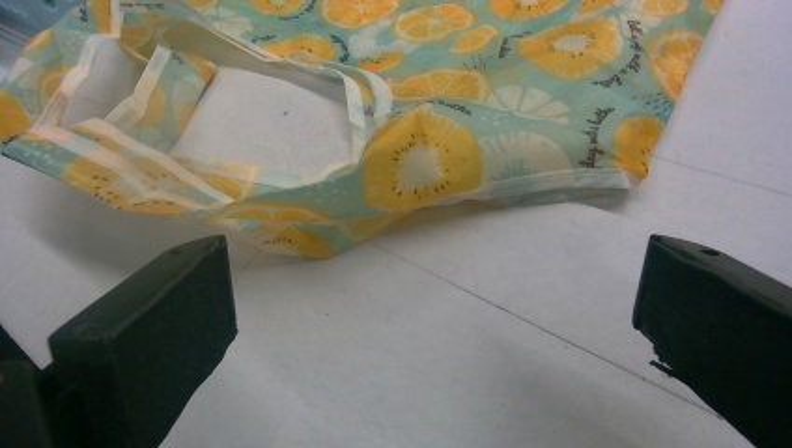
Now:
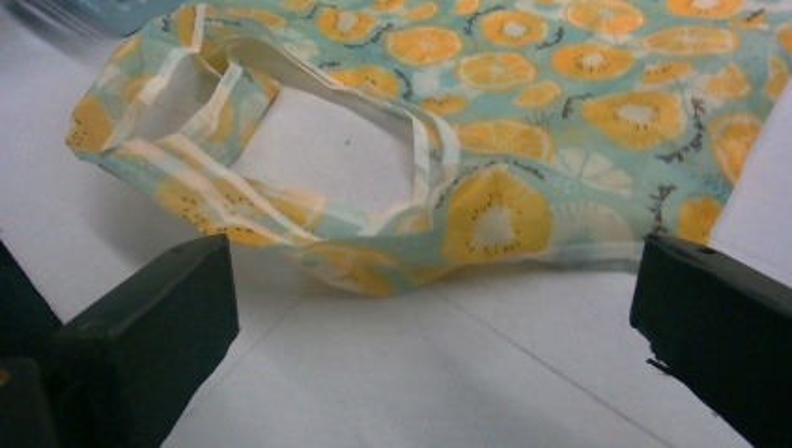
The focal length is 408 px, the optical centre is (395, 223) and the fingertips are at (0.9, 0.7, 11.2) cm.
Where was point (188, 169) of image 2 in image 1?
[103, 149]
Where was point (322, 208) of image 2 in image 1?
[255, 177]
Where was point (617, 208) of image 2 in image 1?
[550, 135]
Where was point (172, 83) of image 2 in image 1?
[95, 73]
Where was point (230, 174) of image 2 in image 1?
[155, 153]
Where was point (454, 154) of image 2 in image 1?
[386, 105]
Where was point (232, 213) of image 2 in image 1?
[153, 189]
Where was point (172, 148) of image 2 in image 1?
[87, 131]
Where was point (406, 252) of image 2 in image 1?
[327, 203]
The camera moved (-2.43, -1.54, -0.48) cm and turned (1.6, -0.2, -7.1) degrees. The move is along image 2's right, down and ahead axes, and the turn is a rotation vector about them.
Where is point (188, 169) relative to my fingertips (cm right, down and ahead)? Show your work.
Same point in image 1: (103, 149)
Lens distortion: small
Corrected for the turn = (103, 149) rotated by (-1.6, 0.2, 7.1) degrees = (117, 126)
Parallax in x = 117 - 188 = -71 px
Pixels from centre = 117 - 395 = -278 px
Depth = (focal length × move right - pixels from centre × move ahead) / parallax = (408 × (-2.43) - (-278) × (-0.48)) / (-71) = (-991.44 - 133.44) / (-71) = -1124.88 / (-71) = 15.8 cm
Right of the camera = (x - centre x) × depth / focal length = (188 - 395) × 15.8 / 408 = -8.0 cm
Down from the camera = (y - centre y) × depth / focal length = (169 - 223) × 15.8 / 408 = -2.1 cm
From the fingertips = (right, down, depth) - fingertips = (-8.0, -2.1, 15.8) - (0.9, 0.7, 11.2) = (-8.9, -2.8, 4.6) cm
If I closed now, would that point be between the fingertips? no
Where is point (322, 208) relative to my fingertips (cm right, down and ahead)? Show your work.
Same point in image 1: (255, 177)
Lens distortion: small
Corrected for the turn = (255, 177) rotated by (-1.6, 0.2, 7.1) degrees = (263, 172)
Parallax in x = 263 - 322 = -59 px
Pixels from centre = 263 - 395 = -132 px
Depth = (focal length × move right - pixels from centre × move ahead) / parallax = (408 × (-2.43) - (-132) × (-0.48)) / (-59) = (-991.44 - 63.36) / (-59) = -1054.8 / (-59) = 17.9 cm
Right of the camera = (x - centre x) × depth / focal length = (322 - 395) × 17.9 / 408 = -3.2 cm
Down from the camera = (y - centre y) × depth / focal length = (208 - 223) × 17.9 / 408 = -0.7 cm
From the fingertips = (right, down, depth) - fingertips = (-3.2, -0.7, 17.9) - (0.9, 0.7, 11.2) = (-4.1, -1.4, 6.7) cm
If I closed now, would that point be between the fingertips? no
